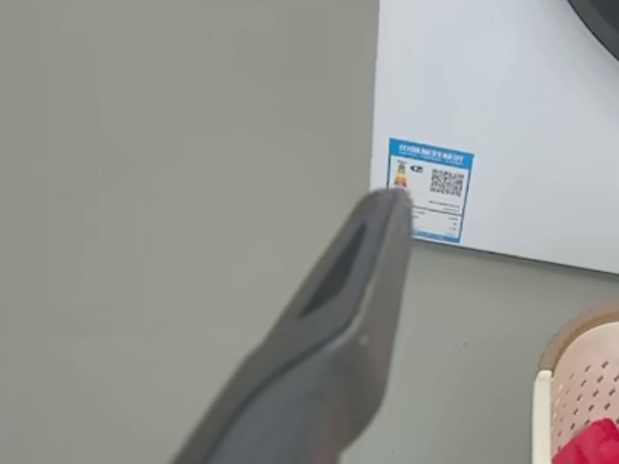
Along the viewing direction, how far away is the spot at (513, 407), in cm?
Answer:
61.1
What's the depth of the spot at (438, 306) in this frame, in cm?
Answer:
68.6
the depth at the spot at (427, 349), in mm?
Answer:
655
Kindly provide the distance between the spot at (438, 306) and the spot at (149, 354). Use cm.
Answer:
23.2
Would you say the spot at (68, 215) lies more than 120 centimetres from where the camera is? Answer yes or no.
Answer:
no
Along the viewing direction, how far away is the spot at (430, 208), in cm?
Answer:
68.0
